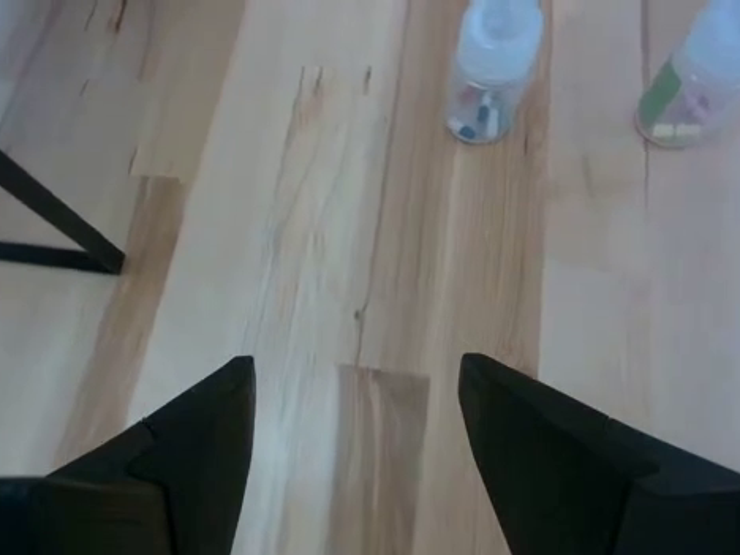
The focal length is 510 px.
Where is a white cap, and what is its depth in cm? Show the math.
Position in the image: (503, 22)
Endpoints: (459, 42), (539, 42)
Size in the image = 539 - 459 = 80 px
Actual size: about 3.2 cm
Distance from the camera = focal length * actual size / size in the image = 510 * 3.2 / 80 = 20.4 cm
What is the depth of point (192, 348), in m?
0.24
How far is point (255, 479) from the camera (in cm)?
21.9
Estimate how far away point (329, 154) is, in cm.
26.9
